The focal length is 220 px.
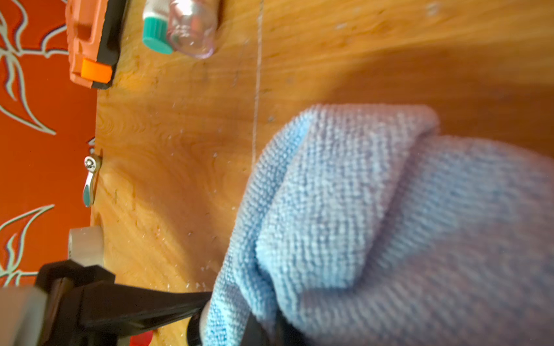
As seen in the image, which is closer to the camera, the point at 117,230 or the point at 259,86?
the point at 259,86

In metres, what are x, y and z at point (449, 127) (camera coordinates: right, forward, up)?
(0.061, 0.079, 0.015)

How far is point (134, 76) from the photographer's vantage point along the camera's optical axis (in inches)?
12.55

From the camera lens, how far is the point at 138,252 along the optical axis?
290mm

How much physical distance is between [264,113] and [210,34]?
0.080 metres

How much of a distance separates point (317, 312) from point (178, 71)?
240 mm

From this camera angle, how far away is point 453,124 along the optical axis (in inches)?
3.10

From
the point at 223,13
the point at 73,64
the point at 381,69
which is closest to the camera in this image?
the point at 381,69

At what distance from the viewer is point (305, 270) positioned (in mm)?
64

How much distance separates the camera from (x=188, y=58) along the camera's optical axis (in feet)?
0.691

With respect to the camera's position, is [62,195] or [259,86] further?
[62,195]

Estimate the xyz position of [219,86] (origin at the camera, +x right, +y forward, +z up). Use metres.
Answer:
(-0.046, 0.174, 0.064)

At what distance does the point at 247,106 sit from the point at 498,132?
126mm

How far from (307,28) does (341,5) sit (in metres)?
0.020

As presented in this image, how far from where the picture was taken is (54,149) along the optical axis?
499mm

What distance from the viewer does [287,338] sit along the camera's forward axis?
6.6 cm

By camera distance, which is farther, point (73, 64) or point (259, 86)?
point (73, 64)

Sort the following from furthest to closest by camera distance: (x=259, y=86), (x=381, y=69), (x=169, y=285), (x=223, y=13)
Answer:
(x=169, y=285)
(x=223, y=13)
(x=259, y=86)
(x=381, y=69)

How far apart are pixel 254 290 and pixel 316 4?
0.429 feet

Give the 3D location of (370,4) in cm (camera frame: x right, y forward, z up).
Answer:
(4.1, 9.9, 7.0)

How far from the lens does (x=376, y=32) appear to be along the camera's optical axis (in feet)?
0.317

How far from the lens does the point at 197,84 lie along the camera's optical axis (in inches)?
7.79
